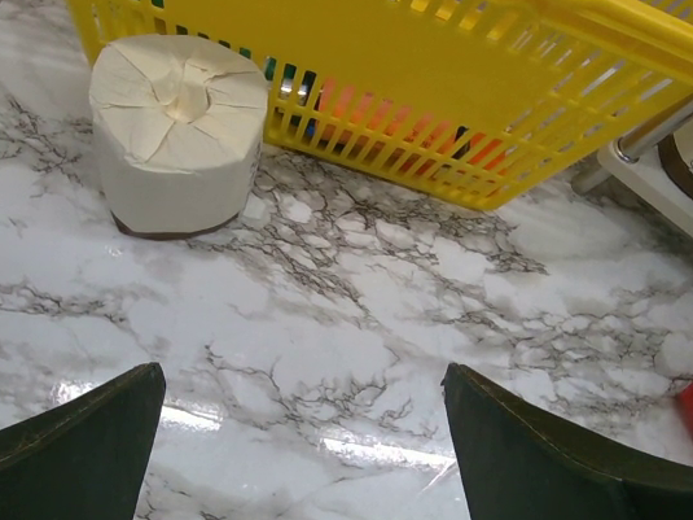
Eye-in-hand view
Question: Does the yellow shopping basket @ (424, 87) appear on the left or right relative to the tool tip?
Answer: Right

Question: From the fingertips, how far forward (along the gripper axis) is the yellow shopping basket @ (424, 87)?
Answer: ~0.264 metres

